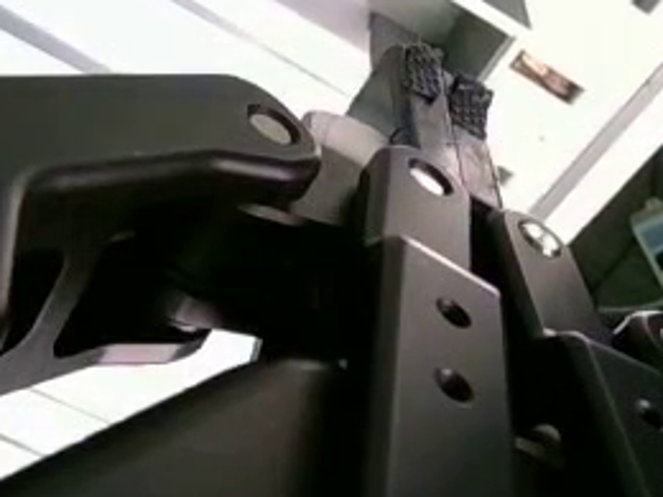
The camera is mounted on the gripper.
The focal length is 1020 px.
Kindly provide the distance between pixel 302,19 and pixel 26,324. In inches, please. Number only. 10.3
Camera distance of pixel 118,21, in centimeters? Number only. 35.7
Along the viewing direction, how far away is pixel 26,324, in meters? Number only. 0.103
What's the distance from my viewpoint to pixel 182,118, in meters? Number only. 0.112
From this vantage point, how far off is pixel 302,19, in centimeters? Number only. 35.0
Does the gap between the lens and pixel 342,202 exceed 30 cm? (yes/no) No
